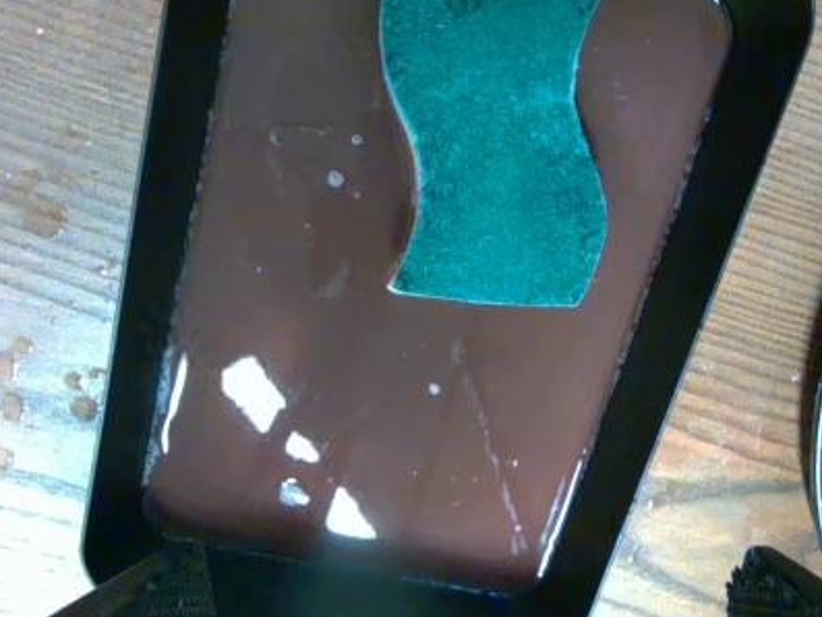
1. Which half of the picture would contain the part of the black tray at (653, 384), right or left, after a flip that keeps the left and right edges where they are?
right
2. Suppose a robot drags the black tray at (653, 384) a little to the right. Relative to the image, is that toward the centre or away from the centre?
away from the centre
